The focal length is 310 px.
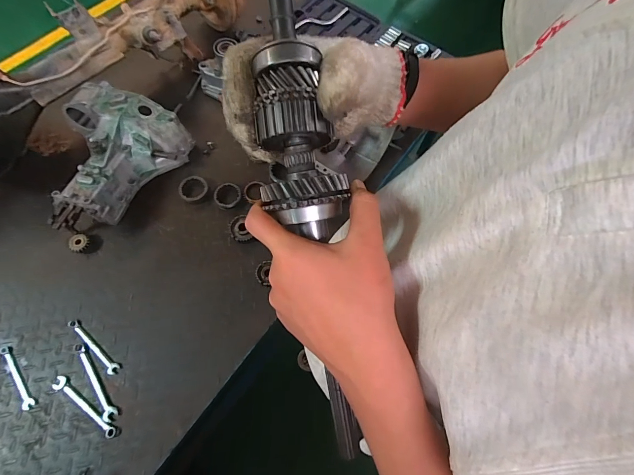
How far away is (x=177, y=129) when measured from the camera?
803mm

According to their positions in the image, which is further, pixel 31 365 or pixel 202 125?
pixel 202 125

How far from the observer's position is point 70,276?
721 mm

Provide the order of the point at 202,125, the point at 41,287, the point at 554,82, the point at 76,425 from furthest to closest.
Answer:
the point at 202,125 > the point at 41,287 > the point at 76,425 > the point at 554,82

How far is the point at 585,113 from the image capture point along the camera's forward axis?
16.2cm

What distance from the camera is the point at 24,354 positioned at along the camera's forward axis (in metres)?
0.659

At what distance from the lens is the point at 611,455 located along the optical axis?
0.123 meters

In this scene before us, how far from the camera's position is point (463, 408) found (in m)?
0.173

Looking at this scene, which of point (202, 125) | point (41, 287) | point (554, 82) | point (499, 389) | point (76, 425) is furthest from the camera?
point (202, 125)

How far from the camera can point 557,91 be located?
18.0 centimetres

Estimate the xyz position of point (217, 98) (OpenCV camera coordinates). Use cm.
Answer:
(-29.2, -40.6, 92.0)

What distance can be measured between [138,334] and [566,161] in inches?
30.08

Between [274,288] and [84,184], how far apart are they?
2.244ft

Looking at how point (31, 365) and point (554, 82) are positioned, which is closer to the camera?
point (554, 82)

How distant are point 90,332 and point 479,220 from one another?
79.2cm

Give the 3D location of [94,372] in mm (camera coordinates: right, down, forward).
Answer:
(-459, 279, 651)

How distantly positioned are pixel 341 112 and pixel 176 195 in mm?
710

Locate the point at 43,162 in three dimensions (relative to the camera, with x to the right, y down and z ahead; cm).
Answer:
(-71.0, -19.4, 81.8)

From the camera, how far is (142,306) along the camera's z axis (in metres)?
0.686

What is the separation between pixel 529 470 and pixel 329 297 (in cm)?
12.7

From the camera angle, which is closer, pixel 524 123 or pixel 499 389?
pixel 499 389

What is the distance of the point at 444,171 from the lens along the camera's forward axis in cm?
23.9

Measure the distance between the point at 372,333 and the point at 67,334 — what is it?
0.763 meters
